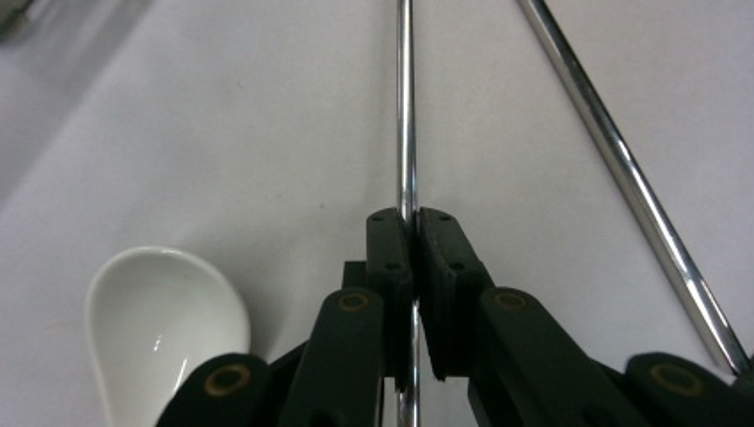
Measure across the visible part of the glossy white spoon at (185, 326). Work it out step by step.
Actual size ≈ 4.8 cm
Edges: (90, 350), (246, 311)
Apparent size = √((246 − 90)² + (350 − 311)²) = 161 px
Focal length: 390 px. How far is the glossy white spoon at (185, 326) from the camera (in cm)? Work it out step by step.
Distance from the camera = focal length × actual size ÷ apparent size = 390 × 4.8 ÷ 161 = 11.6 cm
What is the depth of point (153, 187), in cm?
11.6
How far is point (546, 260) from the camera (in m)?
0.12
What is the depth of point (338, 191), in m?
0.12
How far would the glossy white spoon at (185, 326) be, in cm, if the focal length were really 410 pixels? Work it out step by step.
Distance from the camera = focal length × actual size ÷ apparent size = 410 × 4.8 ÷ 161 = 12.2 cm
